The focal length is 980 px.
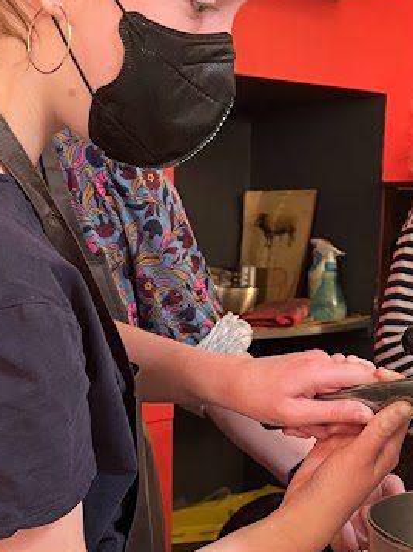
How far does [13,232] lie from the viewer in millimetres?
668

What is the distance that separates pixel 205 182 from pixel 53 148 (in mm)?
2033

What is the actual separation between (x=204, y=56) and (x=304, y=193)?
209 cm

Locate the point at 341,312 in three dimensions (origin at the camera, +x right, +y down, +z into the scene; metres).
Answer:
(0.38, 0.11, 2.81)

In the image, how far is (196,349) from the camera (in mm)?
1080

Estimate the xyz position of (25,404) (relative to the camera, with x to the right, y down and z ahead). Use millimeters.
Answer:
(-116, 82, 622)

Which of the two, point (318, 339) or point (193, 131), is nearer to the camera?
point (193, 131)

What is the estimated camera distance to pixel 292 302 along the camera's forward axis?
109 inches

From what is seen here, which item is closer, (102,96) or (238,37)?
(102,96)

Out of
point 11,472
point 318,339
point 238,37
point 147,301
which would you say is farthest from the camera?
point 318,339

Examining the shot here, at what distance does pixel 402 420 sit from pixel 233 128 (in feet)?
7.68

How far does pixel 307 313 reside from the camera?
2715mm

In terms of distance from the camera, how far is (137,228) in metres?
1.32

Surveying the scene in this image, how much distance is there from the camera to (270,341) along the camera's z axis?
9.20 ft

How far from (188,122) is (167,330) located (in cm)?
50

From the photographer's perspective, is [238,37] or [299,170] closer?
[238,37]

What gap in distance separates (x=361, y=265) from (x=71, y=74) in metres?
2.13

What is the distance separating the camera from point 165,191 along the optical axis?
1359 millimetres

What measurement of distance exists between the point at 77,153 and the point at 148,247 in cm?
16

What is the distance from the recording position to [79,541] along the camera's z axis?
0.67 metres

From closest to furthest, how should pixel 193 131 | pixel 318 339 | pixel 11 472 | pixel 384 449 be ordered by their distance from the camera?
pixel 11 472 → pixel 384 449 → pixel 193 131 → pixel 318 339

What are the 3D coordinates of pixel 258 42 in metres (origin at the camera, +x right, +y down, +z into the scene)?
(0.12, -0.54, 2.41)

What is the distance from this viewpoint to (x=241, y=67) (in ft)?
7.73
